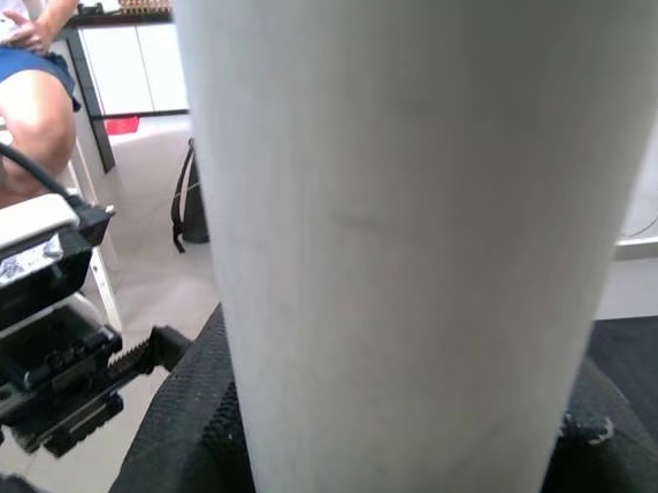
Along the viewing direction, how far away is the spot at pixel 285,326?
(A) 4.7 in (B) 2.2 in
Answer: (B)
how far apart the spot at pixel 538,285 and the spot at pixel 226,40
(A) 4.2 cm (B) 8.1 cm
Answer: (A)
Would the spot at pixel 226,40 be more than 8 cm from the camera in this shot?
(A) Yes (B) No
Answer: (B)
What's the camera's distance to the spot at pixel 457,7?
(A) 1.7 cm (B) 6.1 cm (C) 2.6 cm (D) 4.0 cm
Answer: (D)
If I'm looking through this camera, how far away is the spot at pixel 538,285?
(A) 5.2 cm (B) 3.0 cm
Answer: (A)
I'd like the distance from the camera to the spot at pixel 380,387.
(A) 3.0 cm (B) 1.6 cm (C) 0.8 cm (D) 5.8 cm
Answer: (D)
